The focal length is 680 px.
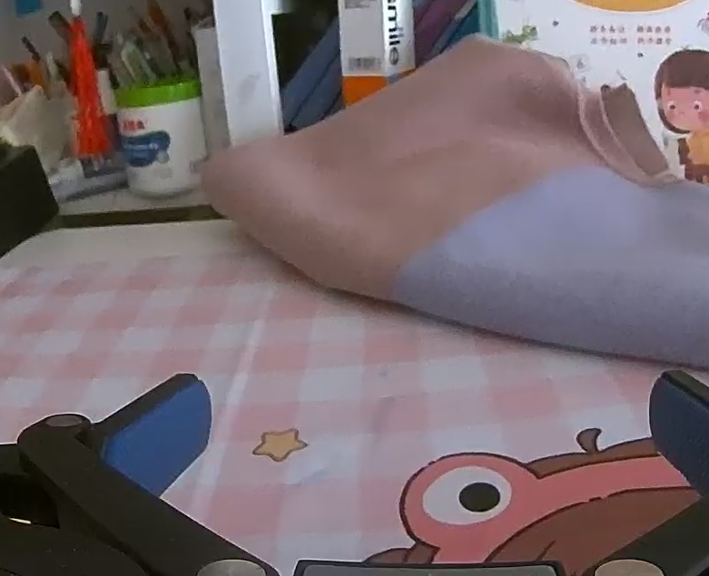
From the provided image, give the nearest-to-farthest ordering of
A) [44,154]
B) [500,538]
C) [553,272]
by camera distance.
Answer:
[500,538], [553,272], [44,154]

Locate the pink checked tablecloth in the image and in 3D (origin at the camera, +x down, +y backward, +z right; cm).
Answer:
(159, 315), at (1.7, -37.8, -11.2)

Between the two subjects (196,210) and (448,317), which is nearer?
(448,317)

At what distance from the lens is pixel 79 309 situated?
0.40 metres

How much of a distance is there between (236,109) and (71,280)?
0.586 ft

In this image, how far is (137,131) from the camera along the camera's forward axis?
22.64 inches

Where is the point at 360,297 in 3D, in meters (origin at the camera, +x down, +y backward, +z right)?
(0.005, -0.376, 0.003)

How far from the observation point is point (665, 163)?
46.3cm

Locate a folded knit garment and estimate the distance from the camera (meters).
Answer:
(522, 215), 0.362 meters

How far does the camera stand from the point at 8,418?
11.21 inches

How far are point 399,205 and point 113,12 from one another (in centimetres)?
57.3

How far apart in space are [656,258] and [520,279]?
0.252 ft

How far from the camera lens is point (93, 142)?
1.800ft

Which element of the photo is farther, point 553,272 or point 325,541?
point 553,272

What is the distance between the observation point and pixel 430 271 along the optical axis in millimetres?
333

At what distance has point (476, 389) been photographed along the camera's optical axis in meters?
0.28

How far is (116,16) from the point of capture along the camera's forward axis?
721mm

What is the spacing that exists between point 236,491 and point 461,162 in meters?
0.26

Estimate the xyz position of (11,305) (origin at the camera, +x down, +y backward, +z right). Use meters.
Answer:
(0.016, -0.408, -0.227)
